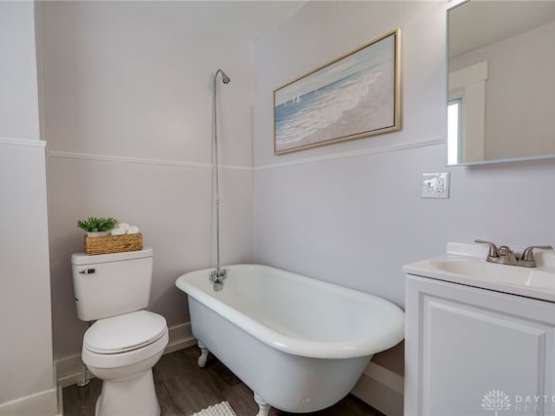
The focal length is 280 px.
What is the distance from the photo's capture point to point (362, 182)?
5.58 feet

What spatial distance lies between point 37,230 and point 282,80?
188 cm

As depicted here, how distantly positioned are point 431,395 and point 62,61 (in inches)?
101

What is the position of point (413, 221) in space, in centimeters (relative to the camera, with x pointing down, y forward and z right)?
(7, 147, 71)

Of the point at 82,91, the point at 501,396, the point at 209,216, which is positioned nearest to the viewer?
the point at 501,396

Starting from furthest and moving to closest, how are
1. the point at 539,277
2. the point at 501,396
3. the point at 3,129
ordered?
the point at 3,129, the point at 539,277, the point at 501,396

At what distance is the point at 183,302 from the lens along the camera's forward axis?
2.24 m

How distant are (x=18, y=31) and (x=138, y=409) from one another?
6.24 ft

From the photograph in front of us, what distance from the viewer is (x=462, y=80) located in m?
1.28

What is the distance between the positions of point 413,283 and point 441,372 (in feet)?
0.99

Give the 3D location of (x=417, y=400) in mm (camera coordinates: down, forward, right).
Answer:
(705, 1032, 512)

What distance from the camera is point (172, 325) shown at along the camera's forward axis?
2172 millimetres

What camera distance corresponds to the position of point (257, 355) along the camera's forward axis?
4.26 feet

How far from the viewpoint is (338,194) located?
1.84 meters

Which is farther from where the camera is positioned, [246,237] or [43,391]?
[246,237]

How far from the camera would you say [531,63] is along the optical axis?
112cm

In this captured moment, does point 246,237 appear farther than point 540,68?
Yes

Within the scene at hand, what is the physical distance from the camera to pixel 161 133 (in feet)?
6.92

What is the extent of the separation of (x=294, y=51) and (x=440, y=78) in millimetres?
1178

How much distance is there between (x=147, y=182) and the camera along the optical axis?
205cm

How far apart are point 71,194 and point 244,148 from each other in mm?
1336

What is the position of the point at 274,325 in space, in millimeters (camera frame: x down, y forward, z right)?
(851, 2041, -25)
